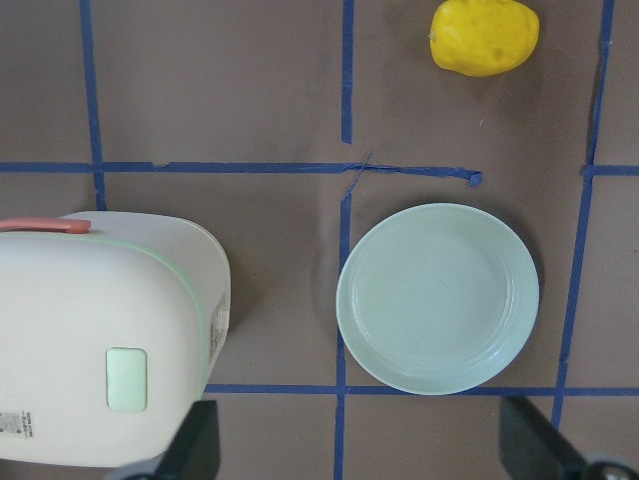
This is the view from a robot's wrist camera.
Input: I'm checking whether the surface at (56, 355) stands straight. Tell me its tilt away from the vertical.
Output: About 89 deg
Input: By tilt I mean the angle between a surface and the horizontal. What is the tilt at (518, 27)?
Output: About 13 deg
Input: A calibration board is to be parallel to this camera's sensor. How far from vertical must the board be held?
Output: About 77 deg
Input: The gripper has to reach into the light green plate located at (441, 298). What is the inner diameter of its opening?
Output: About 0.18 m
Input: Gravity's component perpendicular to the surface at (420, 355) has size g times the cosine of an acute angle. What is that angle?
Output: About 7 deg
